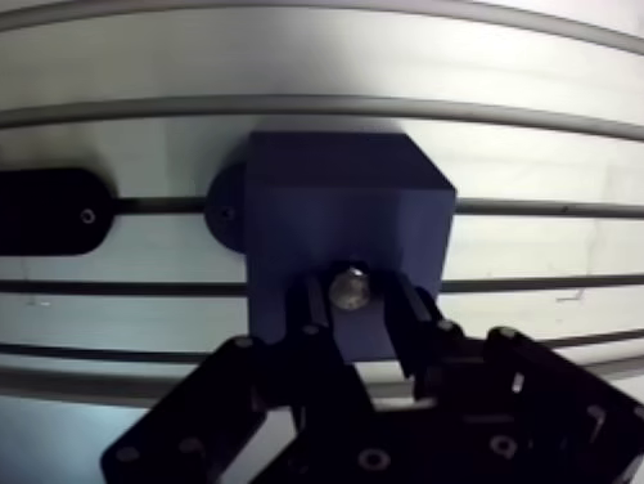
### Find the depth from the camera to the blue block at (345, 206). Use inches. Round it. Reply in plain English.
The distance between the lens and the blue block at (345, 206) is 7in.

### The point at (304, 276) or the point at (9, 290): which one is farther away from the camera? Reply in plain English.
Looking at the point at (304, 276) and the point at (9, 290), the one further back is the point at (9, 290).

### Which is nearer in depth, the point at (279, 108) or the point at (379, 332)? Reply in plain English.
Of the point at (279, 108) and the point at (379, 332), nearest the camera position is the point at (379, 332).

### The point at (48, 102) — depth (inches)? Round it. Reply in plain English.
The point at (48, 102) is at a depth of 8in.

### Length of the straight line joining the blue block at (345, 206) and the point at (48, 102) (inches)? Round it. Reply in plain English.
The straight-line distance between the blue block at (345, 206) and the point at (48, 102) is 6in.

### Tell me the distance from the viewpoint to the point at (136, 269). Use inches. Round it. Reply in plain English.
Judging by eye, the point at (136, 269) is 10in from the camera.

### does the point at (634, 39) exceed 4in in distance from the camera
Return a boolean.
true

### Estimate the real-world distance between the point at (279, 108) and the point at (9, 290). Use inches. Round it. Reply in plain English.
As the crow flies, the point at (279, 108) to the point at (9, 290) is 8in.

